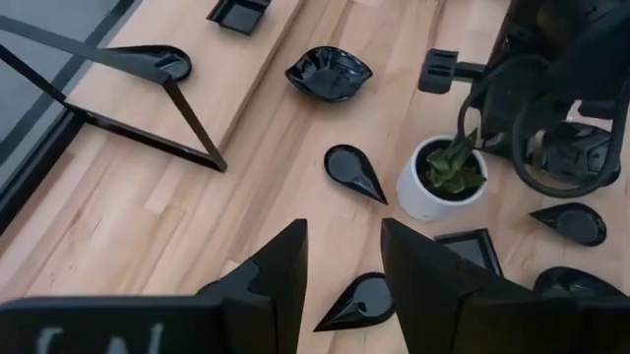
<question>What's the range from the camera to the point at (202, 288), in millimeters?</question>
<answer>Around 332 mm.</answer>
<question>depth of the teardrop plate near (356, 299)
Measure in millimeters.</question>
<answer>327 mm.</answer>
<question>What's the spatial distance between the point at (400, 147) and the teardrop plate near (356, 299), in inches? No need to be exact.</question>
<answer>Somewhere around 8 in.</answer>
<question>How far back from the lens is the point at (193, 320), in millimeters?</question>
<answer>35 mm or so.</answer>
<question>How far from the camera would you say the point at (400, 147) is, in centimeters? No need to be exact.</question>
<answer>40 cm.</answer>
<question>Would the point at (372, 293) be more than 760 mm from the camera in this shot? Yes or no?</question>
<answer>No</answer>
